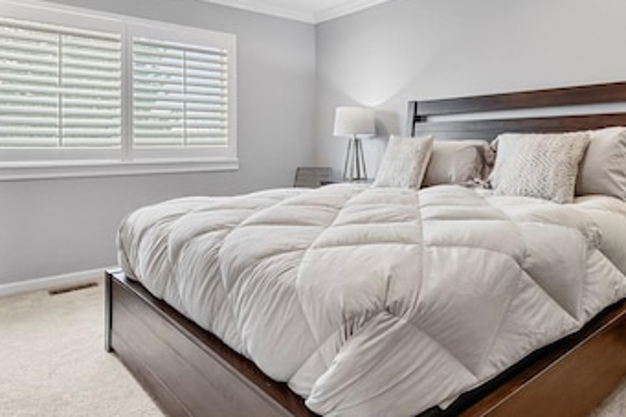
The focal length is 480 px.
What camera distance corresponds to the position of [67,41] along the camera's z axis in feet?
12.5

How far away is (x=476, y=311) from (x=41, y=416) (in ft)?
5.81

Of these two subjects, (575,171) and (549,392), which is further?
(575,171)

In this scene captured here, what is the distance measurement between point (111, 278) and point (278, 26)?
312 cm

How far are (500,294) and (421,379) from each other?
32 centimetres

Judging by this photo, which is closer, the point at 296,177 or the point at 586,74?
the point at 586,74

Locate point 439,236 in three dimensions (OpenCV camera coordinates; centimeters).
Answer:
(39, 8, 140)

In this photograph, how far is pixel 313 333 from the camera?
1204mm

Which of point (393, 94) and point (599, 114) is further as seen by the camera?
point (393, 94)

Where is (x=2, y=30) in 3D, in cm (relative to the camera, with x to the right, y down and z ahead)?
(-208, -126, 361)

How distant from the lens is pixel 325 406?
44.5 inches

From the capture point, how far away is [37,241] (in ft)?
12.7

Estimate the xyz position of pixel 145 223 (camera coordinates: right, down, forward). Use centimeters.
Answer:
(-69, 4, 226)

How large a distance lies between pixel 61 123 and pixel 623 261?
12.4 feet

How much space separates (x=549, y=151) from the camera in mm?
2348

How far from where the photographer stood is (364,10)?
4.32m

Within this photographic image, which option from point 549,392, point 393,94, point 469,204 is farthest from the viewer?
point 393,94

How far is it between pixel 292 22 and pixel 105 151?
2.14 metres

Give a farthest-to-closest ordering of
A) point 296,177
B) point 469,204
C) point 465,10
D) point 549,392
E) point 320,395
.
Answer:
point 296,177 → point 465,10 → point 469,204 → point 549,392 → point 320,395

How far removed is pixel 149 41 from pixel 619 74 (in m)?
3.57

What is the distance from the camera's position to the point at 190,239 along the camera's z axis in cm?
184

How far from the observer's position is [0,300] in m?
3.73

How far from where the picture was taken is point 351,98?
460 centimetres
